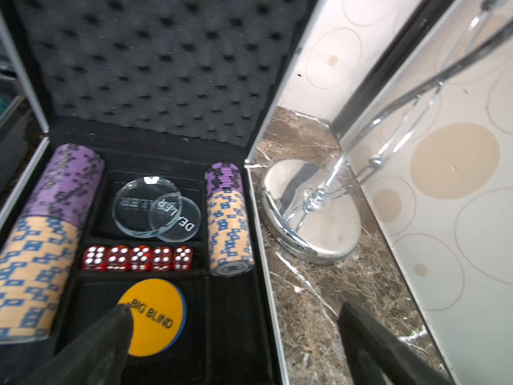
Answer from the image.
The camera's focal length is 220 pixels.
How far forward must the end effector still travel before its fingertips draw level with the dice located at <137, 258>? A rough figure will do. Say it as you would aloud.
seven centimetres
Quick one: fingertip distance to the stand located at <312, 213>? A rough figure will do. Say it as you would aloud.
twenty centimetres
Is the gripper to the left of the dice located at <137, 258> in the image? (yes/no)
no
